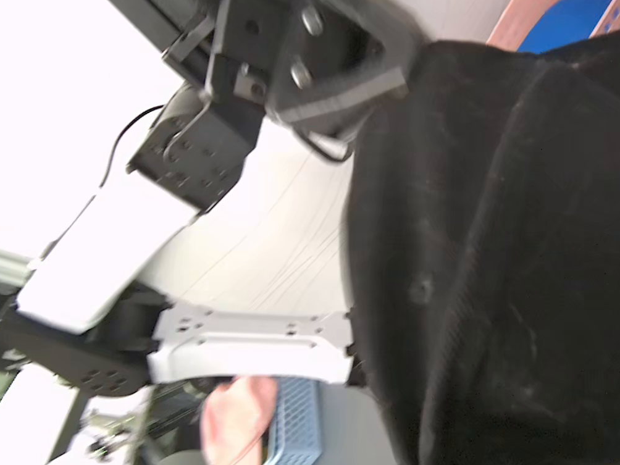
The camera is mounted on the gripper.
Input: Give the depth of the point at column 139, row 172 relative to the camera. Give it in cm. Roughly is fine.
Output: 32
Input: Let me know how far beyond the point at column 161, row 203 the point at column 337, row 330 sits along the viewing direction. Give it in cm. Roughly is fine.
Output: 13
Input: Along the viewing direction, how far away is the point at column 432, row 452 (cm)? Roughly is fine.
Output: 8
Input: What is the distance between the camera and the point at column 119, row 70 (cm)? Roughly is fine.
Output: 62
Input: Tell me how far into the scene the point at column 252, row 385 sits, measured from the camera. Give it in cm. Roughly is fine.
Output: 82
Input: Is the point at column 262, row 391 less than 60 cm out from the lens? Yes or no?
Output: no
